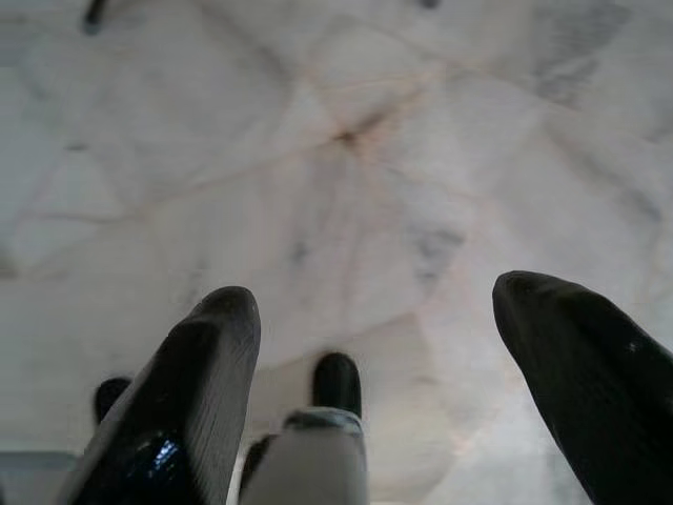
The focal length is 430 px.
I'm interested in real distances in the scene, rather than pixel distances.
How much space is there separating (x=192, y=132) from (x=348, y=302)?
0.441 meters

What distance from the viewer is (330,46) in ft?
2.739

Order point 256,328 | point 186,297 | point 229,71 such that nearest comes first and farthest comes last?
point 256,328, point 186,297, point 229,71

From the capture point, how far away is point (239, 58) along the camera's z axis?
839mm

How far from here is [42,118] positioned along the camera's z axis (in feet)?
2.695

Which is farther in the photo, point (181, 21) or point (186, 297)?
point (181, 21)

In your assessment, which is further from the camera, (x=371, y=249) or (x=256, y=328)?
(x=371, y=249)

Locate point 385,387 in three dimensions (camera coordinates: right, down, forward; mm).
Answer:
(77, 213, 654)

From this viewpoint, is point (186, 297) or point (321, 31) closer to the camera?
point (186, 297)

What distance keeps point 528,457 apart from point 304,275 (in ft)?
1.436

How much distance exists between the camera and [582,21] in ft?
2.807

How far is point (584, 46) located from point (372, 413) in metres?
0.807

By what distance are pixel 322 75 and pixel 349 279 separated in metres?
0.404

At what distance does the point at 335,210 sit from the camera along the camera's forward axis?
0.717m

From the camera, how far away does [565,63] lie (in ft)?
2.744

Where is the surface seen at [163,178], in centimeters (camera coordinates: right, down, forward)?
(-31.7, -12.9, 79.2)

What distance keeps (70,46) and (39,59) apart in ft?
0.211

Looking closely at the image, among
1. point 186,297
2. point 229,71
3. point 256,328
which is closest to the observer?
point 256,328

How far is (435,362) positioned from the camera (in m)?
0.665

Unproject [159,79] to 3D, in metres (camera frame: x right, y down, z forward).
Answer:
(-0.343, -0.329, 0.834)

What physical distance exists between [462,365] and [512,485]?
7.26 inches

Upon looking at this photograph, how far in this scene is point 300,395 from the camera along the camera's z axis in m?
0.648

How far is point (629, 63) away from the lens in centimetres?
83.9
